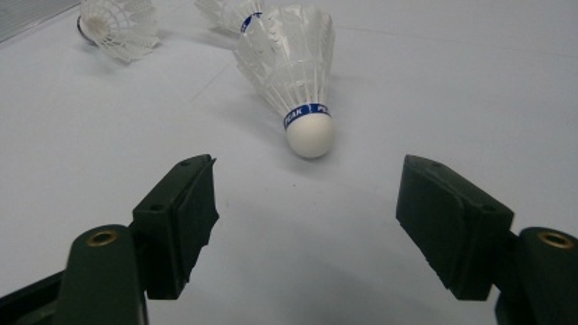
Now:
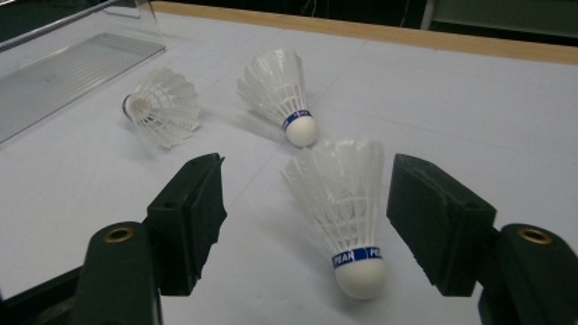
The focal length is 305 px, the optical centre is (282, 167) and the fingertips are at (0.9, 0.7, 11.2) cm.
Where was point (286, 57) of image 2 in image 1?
out of view
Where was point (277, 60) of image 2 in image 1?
out of view
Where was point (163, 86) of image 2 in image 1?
[118, 1]
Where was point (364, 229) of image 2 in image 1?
[312, 89]
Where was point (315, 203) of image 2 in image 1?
[268, 75]
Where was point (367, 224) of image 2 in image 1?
[315, 86]
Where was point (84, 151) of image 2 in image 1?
[39, 71]
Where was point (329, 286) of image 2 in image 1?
[283, 154]
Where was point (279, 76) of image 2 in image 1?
out of view
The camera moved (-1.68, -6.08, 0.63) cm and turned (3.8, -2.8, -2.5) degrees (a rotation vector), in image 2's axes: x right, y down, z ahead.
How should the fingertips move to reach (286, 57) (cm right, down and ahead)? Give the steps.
Same point in image 1: out of view, so can't triangulate
Depth ~ 25.0 cm
Right of the camera = (x - centre x) * depth / focal length = (286 - 282) * 25.0 / 305 = 0.3 cm
Down from the camera = (y - centre y) * depth / focal length = (57 - 167) * 25.0 / 305 = -9.0 cm
From the fingertips = (right, down, depth) - fingertips = (0.3, -9.0, 25.0) - (0.9, 0.7, 11.2) = (-0.6, -9.7, 13.8) cm
Between the fingers? no
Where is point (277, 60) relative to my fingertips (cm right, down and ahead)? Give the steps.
Same point in image 1: out of view, so can't triangulate
Depth ~ 24.8 cm
Right of the camera = (x - centre x) * depth / focal length = (277 - 282) * 24.8 / 305 = -0.4 cm
Down from the camera = (y - centre y) * depth / focal length = (60 - 167) * 24.8 / 305 = -8.7 cm
From the fingertips = (right, down, depth) - fingertips = (-0.4, -8.7, 24.8) - (0.9, 0.7, 11.2) = (-1.3, -9.4, 13.6) cm
Between the fingers? no
